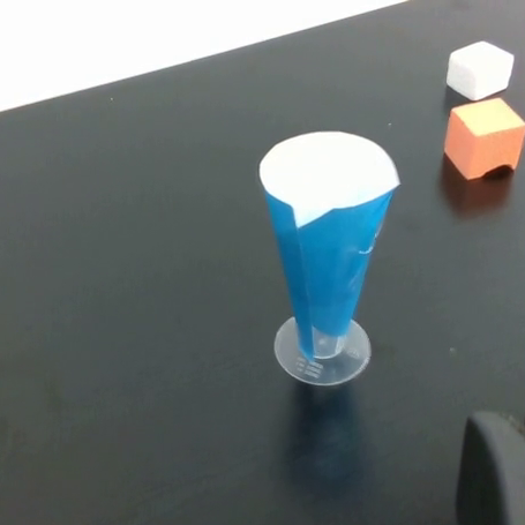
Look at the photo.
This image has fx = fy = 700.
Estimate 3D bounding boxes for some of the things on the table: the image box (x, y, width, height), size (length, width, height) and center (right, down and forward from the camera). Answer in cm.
1. blue cup: [260, 132, 139, 228], [5.7, 5.4, 13.0], [3.0, 0.6, 35.0] cm

